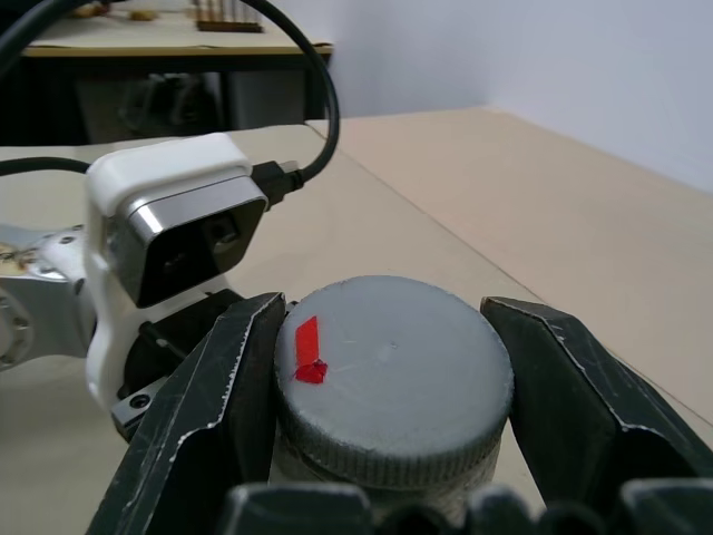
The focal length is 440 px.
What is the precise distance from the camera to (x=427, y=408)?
0.074 meters

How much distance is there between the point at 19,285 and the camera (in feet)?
0.564

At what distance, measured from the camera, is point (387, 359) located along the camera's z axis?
0.268 ft

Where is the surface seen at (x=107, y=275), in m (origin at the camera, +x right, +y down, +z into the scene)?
(-0.079, 0.003, 0.141)

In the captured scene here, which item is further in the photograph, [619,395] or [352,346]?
[352,346]

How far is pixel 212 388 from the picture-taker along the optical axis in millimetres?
63

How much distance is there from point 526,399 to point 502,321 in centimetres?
1.8

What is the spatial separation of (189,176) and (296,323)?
0.210ft

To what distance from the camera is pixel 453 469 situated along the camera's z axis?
7.1cm

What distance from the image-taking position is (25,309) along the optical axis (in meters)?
0.178

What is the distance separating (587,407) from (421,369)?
28mm

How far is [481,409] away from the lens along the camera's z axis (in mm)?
75

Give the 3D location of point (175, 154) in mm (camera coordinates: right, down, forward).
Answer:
(-52, -33, 128)

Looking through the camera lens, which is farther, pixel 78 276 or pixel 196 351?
pixel 78 276

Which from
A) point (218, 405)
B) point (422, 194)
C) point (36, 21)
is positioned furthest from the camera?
point (422, 194)

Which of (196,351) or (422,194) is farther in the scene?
(422,194)

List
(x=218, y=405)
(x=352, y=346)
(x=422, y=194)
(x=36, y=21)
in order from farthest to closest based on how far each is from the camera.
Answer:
(x=422, y=194) > (x=36, y=21) > (x=352, y=346) > (x=218, y=405)

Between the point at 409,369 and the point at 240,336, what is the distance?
1.21 inches

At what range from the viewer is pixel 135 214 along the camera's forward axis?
0.117 metres

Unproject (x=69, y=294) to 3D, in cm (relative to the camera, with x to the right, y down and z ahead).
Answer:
(-11.2, 1.1, 17.3)

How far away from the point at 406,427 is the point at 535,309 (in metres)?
0.035

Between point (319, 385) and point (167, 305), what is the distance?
104 mm

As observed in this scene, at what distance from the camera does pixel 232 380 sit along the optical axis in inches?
2.51
